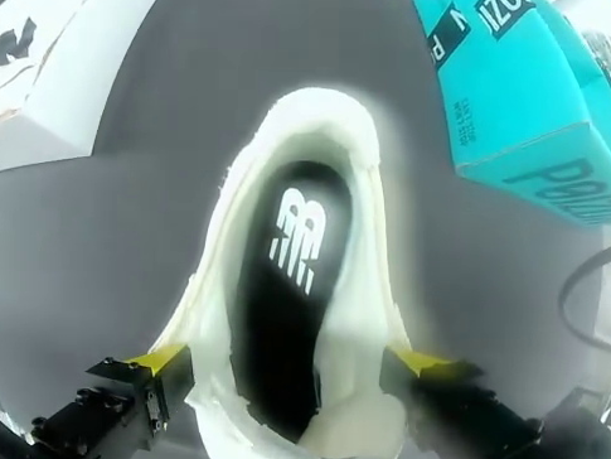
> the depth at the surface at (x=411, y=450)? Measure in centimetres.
I'd say 20.4 centimetres.
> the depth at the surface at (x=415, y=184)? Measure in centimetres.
It's roughly 22.1 centimetres from the lens.
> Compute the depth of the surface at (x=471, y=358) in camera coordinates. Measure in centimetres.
The depth is 22.3 centimetres.
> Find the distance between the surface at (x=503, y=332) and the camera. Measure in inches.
Roughly 9.2 inches.
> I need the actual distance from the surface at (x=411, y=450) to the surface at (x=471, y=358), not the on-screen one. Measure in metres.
About 0.125 metres, straight-line.
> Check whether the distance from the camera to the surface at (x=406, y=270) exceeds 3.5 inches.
Yes
